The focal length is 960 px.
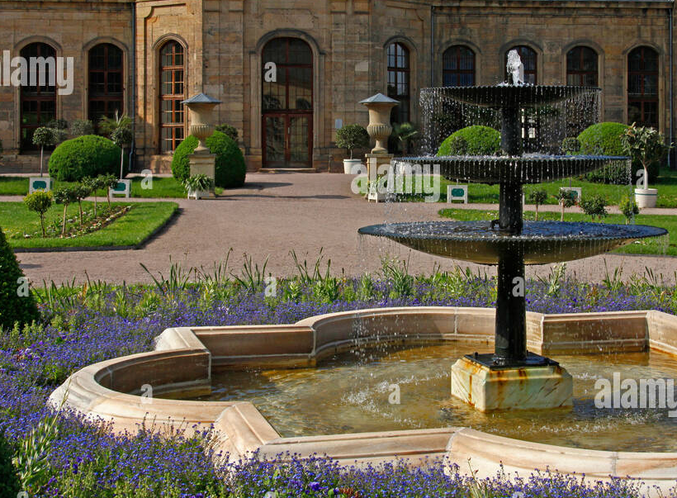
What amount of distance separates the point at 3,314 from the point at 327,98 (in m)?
28.2

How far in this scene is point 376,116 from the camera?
31.6 m

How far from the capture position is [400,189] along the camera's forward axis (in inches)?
1032

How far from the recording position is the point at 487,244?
6.94 meters

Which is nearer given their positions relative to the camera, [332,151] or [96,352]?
[96,352]

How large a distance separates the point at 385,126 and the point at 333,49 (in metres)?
5.88

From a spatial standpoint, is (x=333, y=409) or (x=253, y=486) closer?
(x=253, y=486)

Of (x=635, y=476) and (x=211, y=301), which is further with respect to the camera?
(x=211, y=301)

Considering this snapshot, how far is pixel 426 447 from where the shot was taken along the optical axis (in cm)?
534

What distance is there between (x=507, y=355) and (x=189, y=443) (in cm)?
281

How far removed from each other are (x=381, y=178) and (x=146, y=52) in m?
14.0

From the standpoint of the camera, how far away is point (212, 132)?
29.8m

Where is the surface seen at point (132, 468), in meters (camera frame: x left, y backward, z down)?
(1.06, -5.09, 1.14)

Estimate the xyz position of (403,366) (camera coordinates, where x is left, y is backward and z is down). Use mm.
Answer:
(-586, -8690, 1056)

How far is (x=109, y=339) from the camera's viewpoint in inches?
336

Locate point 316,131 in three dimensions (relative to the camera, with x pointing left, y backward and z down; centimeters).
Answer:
(82, -3634, -443)

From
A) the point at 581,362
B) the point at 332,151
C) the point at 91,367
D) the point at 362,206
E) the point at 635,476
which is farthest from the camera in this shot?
the point at 332,151

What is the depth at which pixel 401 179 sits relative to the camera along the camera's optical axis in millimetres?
26754

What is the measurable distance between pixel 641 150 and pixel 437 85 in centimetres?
1230

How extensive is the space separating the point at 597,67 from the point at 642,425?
34.8m

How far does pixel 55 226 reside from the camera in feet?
63.8

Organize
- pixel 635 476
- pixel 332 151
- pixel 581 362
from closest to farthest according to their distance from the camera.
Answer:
pixel 635 476 → pixel 581 362 → pixel 332 151

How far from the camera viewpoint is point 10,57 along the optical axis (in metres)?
38.4
